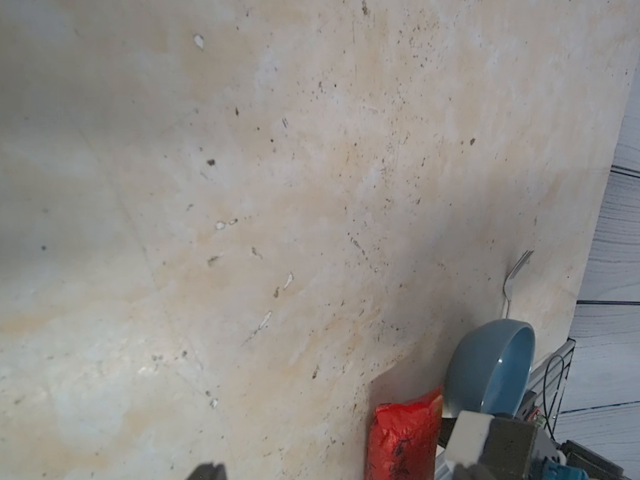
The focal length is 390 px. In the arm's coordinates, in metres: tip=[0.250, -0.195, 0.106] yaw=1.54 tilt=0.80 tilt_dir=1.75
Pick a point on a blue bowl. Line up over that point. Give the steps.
Blue bowl: at (490, 371)
Where the gripper would land: (167, 335)
Error right in the picture ≈ 0.237 m
Error up in the picture ≈ -0.108 m
Picture right, in the arm's axes = (cos(yaw), sin(yaw)) = (cos(1.54), sin(1.54)) = (0.031, 1.000)
Picture up, in the arm's axes = (-sin(yaw), cos(yaw)) = (-1.000, 0.031)
Move = error right × picture right + error up × picture up = 0.237 × (0.031, 1.000) + (-0.108) × (-1.000, 0.031) = (0.115, 0.234) m
New position = tip + move = (0.250, -0.195) + (0.115, 0.234) = (0.365, 0.039) m
Distance to move = √(0.115² + 0.234²) = 0.261 m
Lined up already (within 0.02 m)? 0.261 ≥ 0.02, so no
